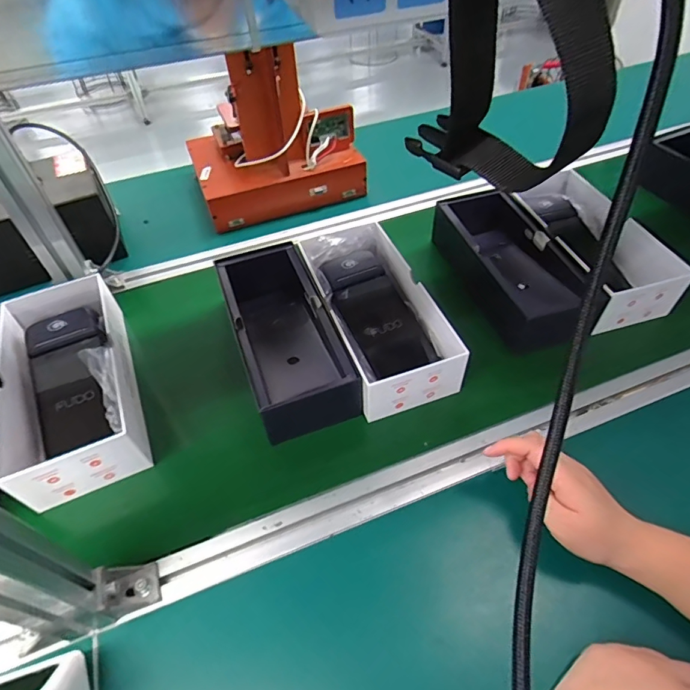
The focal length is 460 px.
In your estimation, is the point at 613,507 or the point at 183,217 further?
the point at 183,217

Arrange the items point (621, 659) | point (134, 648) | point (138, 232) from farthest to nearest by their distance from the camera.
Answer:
1. point (138, 232)
2. point (134, 648)
3. point (621, 659)

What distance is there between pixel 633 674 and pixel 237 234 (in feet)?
2.421

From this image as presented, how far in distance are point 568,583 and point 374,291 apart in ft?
2.347

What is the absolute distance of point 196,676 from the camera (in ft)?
1.225

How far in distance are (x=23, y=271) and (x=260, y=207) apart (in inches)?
14.23

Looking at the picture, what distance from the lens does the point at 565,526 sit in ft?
1.265

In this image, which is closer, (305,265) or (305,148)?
(305,265)

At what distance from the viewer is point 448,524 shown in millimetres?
446

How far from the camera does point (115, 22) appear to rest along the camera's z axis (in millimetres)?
639

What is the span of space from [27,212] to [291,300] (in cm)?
33.7

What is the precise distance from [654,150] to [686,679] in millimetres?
731

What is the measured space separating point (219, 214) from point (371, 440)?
43.7 cm

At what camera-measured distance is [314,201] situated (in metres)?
0.784

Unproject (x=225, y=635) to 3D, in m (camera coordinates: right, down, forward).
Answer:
(-0.103, 0.250, 0.395)

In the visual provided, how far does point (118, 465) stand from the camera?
46.6 centimetres

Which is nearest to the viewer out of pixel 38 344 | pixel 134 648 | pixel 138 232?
pixel 134 648

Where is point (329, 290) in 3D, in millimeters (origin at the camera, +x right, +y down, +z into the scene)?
(-20, -70, 584)

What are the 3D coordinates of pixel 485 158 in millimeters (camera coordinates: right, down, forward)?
(67, -89, 218)

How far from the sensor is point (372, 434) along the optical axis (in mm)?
547

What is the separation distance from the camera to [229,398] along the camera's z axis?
0.541 meters

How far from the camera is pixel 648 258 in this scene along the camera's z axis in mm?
647

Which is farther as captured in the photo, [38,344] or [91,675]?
[38,344]
